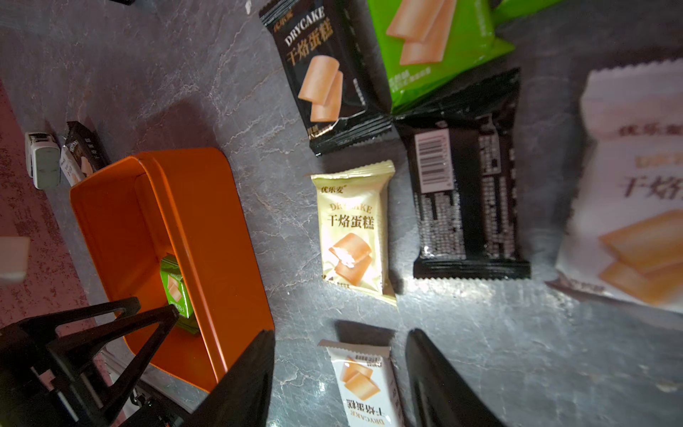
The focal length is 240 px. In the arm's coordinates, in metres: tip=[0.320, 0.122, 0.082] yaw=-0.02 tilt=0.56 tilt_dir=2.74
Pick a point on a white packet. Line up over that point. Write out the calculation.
White packet: at (364, 384)
Where the gripper would land: (387, 276)
Offset right in the image ≈ -0.011 m
Offset up in the image ≈ -0.084 m
Image right, in the arm's axes = (cos(yaw), sin(yaw)) = (cos(-0.02), sin(-0.02)) = (1.000, -0.020)
Image up, in the arm's axes = (-sin(yaw), cos(yaw)) = (0.020, 1.000)
Move = offset right * image right + offset up * image up = -0.011 * (1.000, -0.020) + (-0.084) * (0.020, 1.000) = (-0.013, -0.084) m
Target = tip + move = (0.320, 0.122) + (-0.013, -0.084) = (0.307, 0.038) m
Length of the move = sqrt((-0.013)^2 + (-0.084)^2) = 0.085 m
Lined up before the move (within 0.02 m)? 0.085 >= 0.02, so no
